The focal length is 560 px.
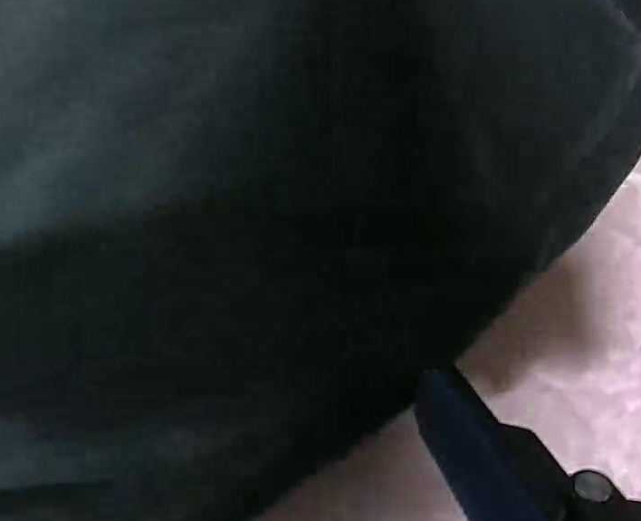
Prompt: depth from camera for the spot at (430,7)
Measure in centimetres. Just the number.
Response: 14.4

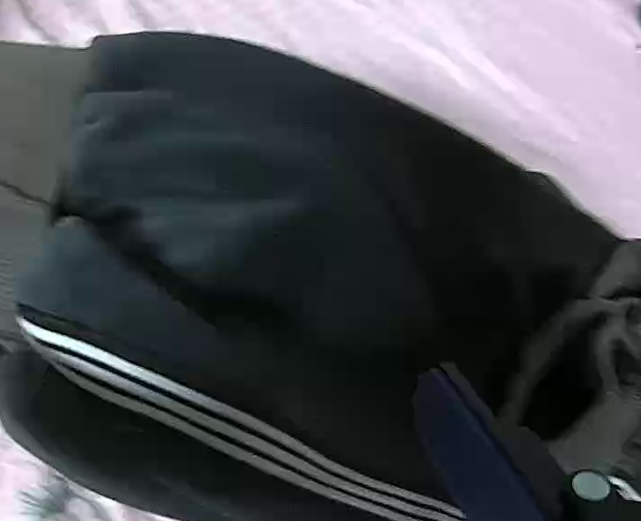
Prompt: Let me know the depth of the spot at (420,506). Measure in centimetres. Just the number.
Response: 16.1

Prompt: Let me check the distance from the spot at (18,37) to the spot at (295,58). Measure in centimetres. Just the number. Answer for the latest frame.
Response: 13.8

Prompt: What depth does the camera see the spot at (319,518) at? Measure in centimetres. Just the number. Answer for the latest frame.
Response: 14.5

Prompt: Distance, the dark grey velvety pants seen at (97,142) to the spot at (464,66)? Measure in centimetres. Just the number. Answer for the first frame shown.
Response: 9.7

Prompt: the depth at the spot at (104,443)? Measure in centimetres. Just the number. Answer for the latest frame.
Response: 12.6

